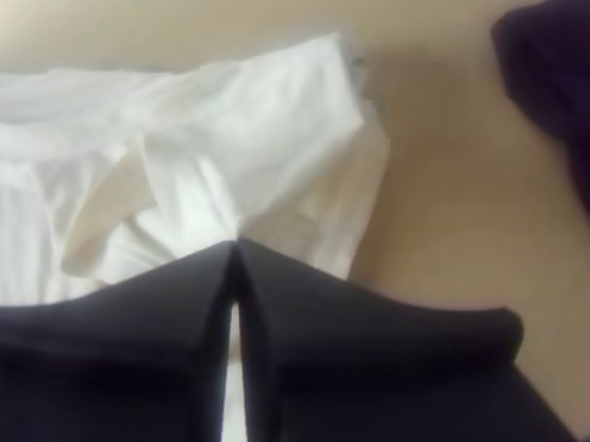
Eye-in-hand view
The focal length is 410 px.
closest between the spot at pixel (317, 14) and the spot at pixel (112, 212) - the spot at pixel (112, 212)
the spot at pixel (157, 84) distance from viewpoint - 0.25 m
distance from camera to the spot at pixel (458, 193) - 0.24 m
the spot at pixel (343, 370) camera range - 0.04 m
